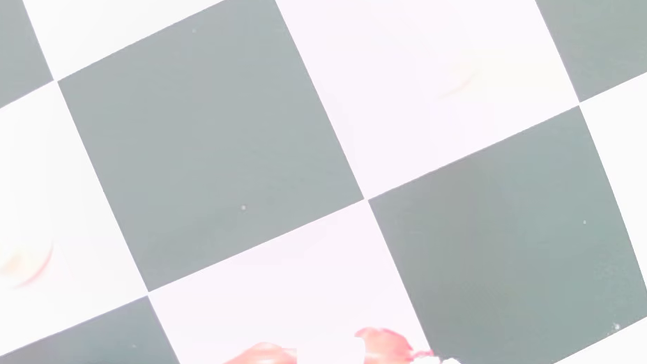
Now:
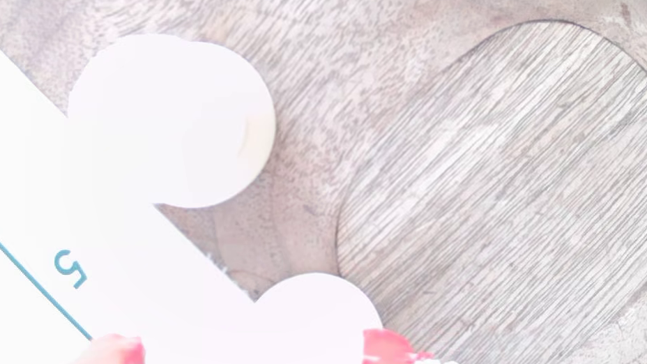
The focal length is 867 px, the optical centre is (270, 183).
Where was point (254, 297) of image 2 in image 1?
out of view
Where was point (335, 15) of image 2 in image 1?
out of view
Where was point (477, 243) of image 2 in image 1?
out of view
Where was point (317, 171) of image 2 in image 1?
out of view
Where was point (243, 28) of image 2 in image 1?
out of view
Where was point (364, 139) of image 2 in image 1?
out of view
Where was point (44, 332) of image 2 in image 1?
out of view
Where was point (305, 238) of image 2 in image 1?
out of view
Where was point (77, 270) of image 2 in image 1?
out of view
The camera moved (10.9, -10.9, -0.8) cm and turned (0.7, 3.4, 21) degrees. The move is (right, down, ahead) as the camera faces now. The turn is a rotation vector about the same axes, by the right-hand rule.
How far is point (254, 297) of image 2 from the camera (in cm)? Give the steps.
In image 1: out of view, so can't triangulate
Estimated depth: about 13.4 cm
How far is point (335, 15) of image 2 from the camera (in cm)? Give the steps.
In image 1: out of view, so can't triangulate
Estimated depth: about 13.2 cm
